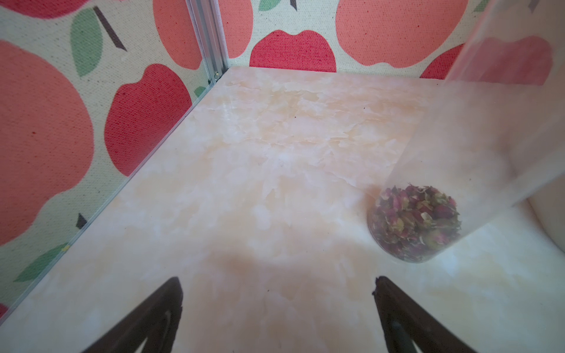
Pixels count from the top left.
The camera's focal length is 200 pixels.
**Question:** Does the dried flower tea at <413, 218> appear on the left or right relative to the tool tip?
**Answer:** right

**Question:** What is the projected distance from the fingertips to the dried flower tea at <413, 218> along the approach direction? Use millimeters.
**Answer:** 35 mm

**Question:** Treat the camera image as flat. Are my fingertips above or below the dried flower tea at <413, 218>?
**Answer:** below

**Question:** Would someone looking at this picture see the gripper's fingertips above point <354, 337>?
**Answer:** yes

